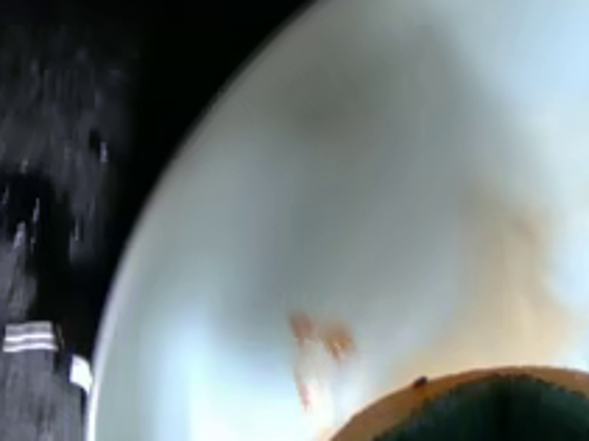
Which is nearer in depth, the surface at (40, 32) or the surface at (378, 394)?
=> the surface at (40, 32)
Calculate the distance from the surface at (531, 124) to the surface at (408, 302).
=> 3.8 cm
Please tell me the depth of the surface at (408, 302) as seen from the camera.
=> 16.1 cm
